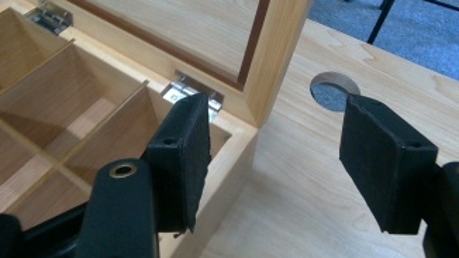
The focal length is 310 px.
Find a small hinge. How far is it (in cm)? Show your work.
Location: (48, 16)
Opposite edges: (45, 27), (57, 6)
Apparent size = √((57 - 45)² + (27 - 6)²) = 24 px
Actual size ≈ 1.8 cm
Distance from the camera = focal length × actual size / apparent size = 310 × 1.8 / 24 = 23.2 cm
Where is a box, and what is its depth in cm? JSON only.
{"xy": [120, 33], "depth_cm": 20.8}
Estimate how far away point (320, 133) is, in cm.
27.1
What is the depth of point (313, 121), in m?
0.277
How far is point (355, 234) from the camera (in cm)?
22.2
